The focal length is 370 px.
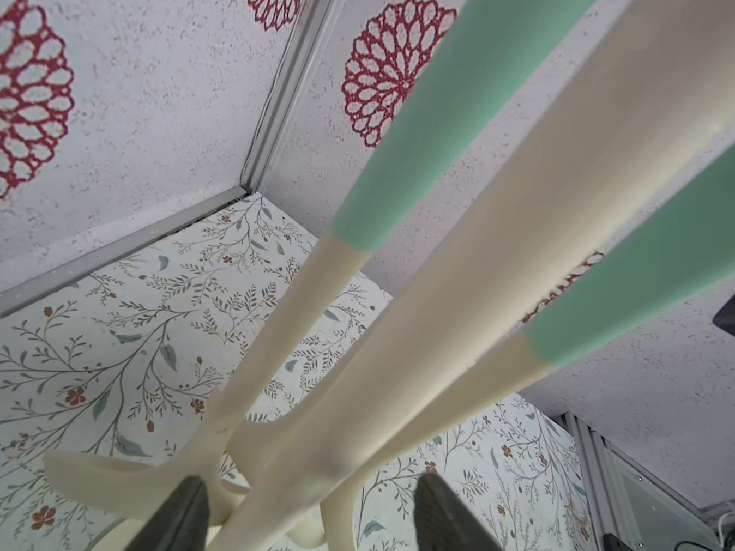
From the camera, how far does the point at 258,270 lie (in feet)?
1.685

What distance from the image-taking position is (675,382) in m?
0.667

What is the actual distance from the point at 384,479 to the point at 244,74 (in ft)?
1.685

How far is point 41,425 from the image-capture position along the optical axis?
258 mm

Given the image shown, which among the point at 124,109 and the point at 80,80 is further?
the point at 124,109

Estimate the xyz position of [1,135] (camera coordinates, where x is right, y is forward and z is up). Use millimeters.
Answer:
(-283, 251, 102)

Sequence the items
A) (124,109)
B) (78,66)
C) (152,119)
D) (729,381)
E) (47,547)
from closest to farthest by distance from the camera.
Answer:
(47,547) → (78,66) → (124,109) → (152,119) → (729,381)

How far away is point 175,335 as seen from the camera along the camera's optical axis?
375mm

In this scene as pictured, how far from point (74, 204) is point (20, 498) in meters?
0.255

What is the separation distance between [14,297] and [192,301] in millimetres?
168

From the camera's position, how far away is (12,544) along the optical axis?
0.683 ft

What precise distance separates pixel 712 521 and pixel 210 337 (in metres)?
0.941

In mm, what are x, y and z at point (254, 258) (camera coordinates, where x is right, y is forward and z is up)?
(-170, 526, 23)

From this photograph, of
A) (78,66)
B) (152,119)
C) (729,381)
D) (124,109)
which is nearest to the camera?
(78,66)

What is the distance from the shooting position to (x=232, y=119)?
52.9 centimetres

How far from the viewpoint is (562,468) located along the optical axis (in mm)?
604

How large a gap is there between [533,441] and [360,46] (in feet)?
2.094

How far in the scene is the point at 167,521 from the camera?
69 millimetres

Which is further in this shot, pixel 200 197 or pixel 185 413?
pixel 200 197

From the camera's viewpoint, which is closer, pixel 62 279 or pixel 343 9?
pixel 62 279

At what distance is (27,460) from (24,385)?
0.204 feet

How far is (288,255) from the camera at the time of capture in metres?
0.575

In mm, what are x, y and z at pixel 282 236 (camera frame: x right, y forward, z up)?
(-147, 600, 60)
